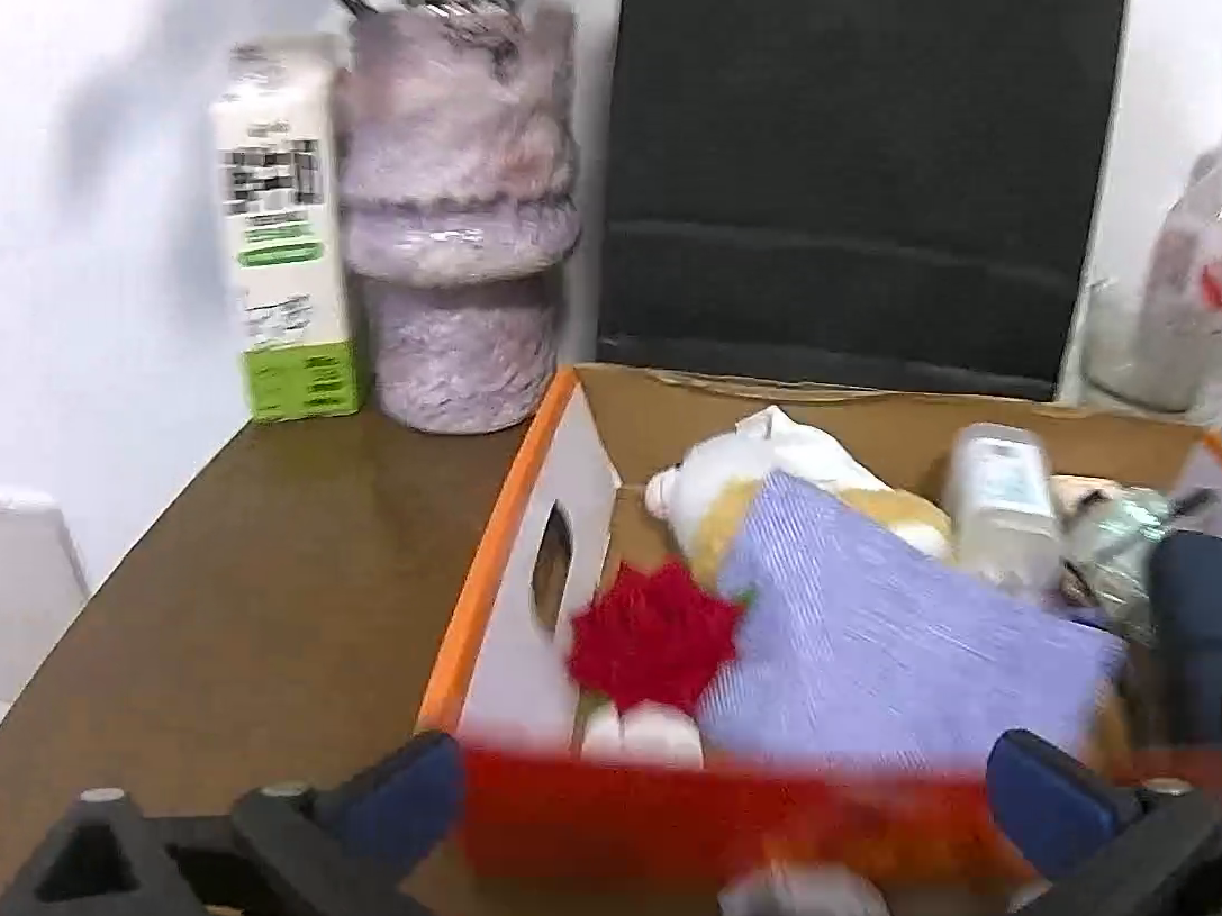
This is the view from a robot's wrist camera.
Someone told to hand over the right one of the red knitted flower at (654, 641) and the white bottle at (1006, 500), as seen in this photo, gives the red knitted flower at (654, 641). Was that wrong?
=> Yes
If the image were wrongly displayed as its mirror image, which way would one look from the plush toy to find the white bottle at (1006, 500), right or left?
=> Left
If the camera were level and pointing due north, would the black paper bag at (860, 141) be toward the east or west?
=> East
